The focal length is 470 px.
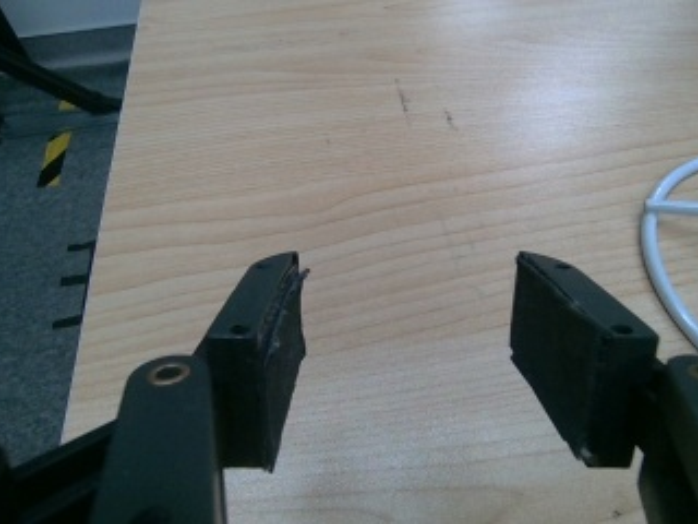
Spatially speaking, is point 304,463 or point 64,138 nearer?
point 304,463

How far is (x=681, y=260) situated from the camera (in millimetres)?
184

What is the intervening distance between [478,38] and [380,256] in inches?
6.80

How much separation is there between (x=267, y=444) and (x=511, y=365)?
109 millimetres

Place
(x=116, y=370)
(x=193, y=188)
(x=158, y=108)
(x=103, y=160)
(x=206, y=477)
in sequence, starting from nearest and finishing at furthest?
(x=206, y=477) → (x=116, y=370) → (x=193, y=188) → (x=158, y=108) → (x=103, y=160)

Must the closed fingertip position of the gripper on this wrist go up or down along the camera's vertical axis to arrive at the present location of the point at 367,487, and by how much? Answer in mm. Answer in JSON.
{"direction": "down", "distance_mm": 61}

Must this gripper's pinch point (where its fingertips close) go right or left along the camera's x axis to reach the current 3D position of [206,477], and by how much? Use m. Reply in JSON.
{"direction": "left", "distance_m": 0.028}

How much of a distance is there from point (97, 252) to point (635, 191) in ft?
0.765

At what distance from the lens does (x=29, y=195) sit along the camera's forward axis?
1033mm

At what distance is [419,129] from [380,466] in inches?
6.22

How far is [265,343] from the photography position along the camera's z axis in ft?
0.253

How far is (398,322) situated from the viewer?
0.567ft

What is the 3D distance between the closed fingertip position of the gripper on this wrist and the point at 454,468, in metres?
0.067

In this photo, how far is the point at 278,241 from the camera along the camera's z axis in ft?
0.644

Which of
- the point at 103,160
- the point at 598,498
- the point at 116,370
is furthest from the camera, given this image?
the point at 103,160

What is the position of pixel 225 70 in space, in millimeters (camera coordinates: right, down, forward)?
(-70, -109, 268)

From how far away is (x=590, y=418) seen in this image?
0.242ft

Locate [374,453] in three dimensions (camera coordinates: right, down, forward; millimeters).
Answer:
(8, 59, 147)

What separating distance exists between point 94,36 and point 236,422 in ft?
4.657

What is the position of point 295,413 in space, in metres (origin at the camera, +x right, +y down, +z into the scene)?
(-0.017, 0.050, 0.155)

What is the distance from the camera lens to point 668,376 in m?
0.066

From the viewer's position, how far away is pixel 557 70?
0.259 m

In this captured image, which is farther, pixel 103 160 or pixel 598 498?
pixel 103 160

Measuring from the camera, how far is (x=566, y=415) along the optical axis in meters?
0.081

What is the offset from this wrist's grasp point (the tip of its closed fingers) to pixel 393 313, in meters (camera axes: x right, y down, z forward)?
(0.004, 0.012, 0.063)

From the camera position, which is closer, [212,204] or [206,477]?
[206,477]
